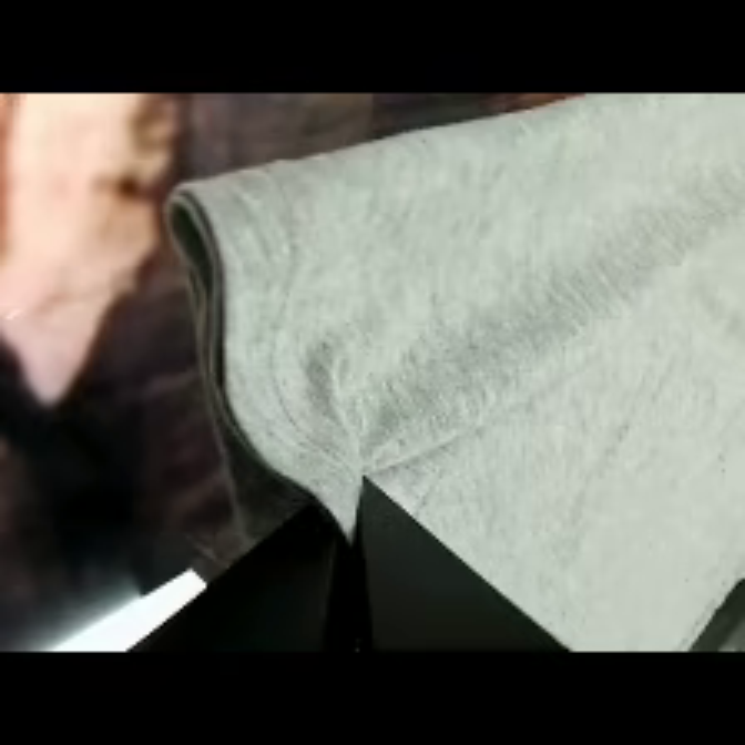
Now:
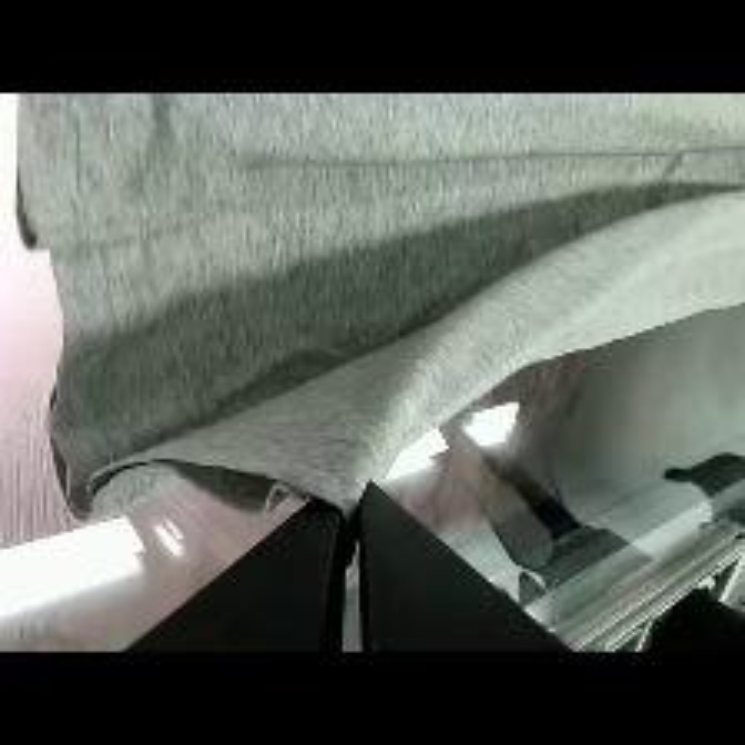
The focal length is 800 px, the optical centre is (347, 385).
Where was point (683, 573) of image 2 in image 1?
out of view
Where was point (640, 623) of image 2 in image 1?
out of view
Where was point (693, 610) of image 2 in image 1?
out of view
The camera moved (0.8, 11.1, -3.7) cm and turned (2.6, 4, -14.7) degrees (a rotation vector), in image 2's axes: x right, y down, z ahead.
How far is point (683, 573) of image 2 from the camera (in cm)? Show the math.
Match in image 1: out of view, so can't triangulate
Depth by eye: about 78.5 cm
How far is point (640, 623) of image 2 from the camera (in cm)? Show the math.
Match in image 1: out of view, so can't triangulate
Depth by eye: about 71.6 cm
